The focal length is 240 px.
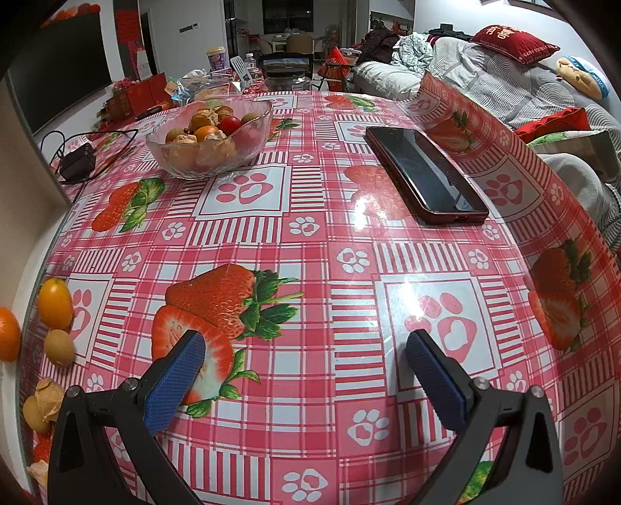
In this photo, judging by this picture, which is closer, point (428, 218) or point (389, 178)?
point (428, 218)

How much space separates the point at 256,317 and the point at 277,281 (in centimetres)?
2.5

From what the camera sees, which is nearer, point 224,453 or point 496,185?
point 224,453

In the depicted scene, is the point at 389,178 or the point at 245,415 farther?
the point at 389,178

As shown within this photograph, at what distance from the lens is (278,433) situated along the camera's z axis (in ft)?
0.288

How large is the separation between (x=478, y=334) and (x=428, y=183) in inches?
5.16

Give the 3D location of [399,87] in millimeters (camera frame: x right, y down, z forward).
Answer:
(596, -1118, 1119)

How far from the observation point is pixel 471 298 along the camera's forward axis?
0.413 ft

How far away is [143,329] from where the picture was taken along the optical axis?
11.5 centimetres

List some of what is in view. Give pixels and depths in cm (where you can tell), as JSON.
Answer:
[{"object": "glass bowl", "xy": [248, 128]}, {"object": "dark phone", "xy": [425, 173], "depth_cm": 18.9}, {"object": "tan round fruit", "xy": [59, 347]}, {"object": "pink checked tablecloth", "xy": [310, 241], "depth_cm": 15.3}, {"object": "husked fruit", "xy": [52, 399]}, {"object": "kumquat", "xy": [55, 303]}]

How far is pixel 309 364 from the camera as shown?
0.108 meters

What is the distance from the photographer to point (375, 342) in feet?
0.374

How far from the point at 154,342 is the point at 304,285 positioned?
3.70 inches

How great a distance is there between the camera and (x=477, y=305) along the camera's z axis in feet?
0.402

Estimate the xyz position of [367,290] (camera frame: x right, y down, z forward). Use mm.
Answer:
(35, 15, 131)

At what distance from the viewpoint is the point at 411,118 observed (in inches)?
12.03

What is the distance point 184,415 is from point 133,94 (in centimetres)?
265.1

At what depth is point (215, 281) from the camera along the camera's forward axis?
0.135 metres
